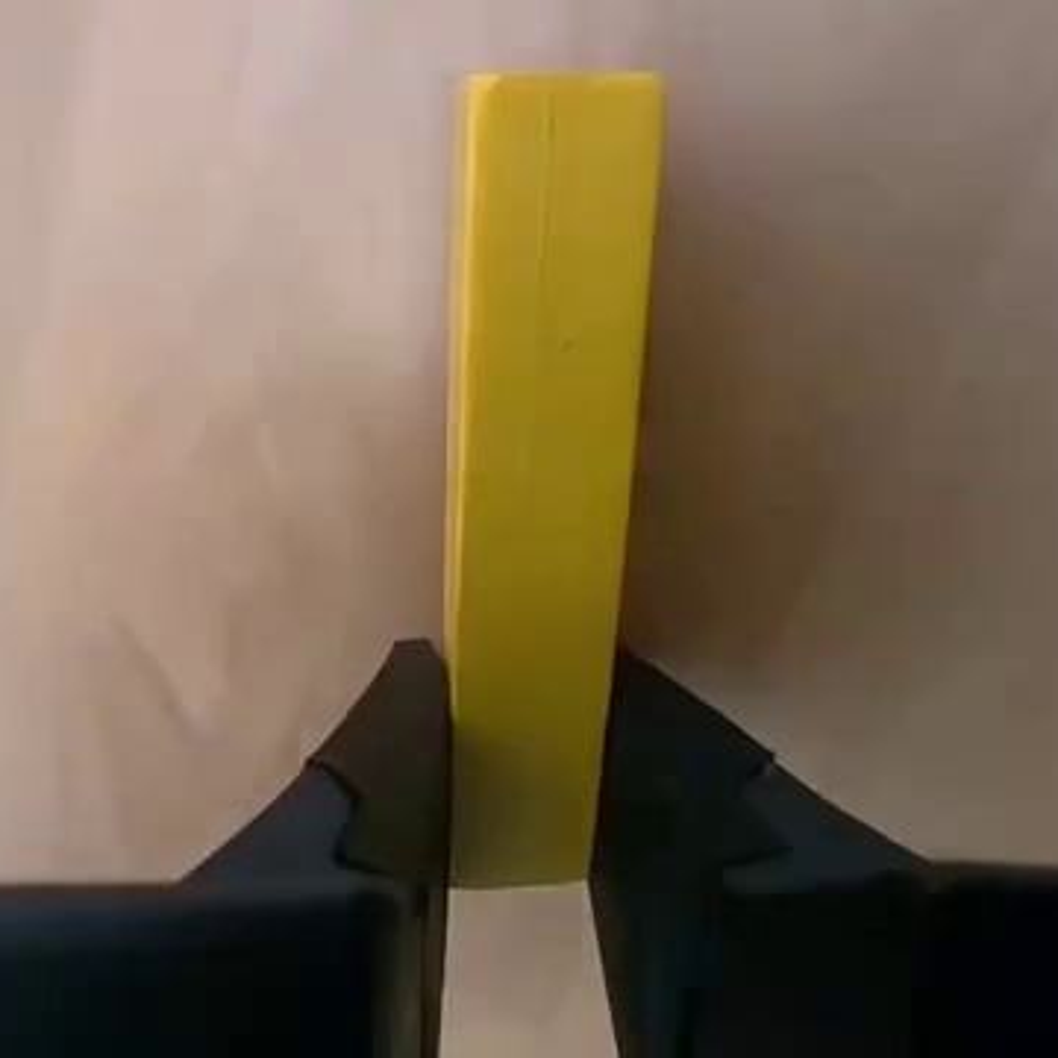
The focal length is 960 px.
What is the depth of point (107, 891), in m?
0.037
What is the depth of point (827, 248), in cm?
9.6
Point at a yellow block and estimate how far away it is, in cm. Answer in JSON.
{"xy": [559, 133], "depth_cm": 7.1}
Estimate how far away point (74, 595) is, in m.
0.126
